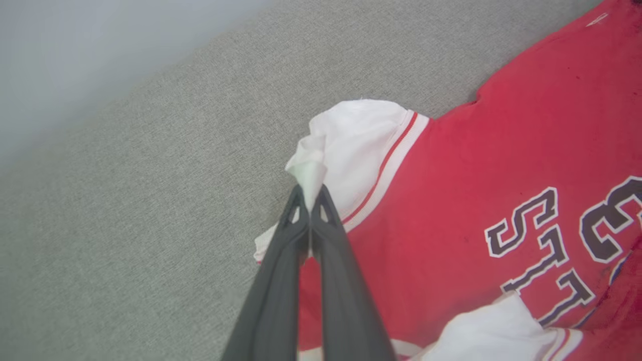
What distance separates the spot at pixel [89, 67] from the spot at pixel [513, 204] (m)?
0.529 m.
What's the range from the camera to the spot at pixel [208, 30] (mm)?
384 mm.
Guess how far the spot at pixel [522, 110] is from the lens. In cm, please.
21.2 cm.
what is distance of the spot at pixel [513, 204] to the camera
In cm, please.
19.0 cm.
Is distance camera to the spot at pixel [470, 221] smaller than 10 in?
Yes.
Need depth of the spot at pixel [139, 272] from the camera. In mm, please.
188 mm.
